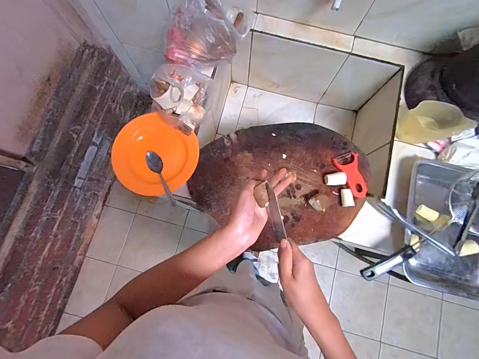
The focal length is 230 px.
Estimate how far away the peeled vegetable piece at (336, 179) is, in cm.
56.7
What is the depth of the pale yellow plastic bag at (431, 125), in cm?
57.6
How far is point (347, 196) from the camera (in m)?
0.550
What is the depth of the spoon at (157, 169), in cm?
58.0
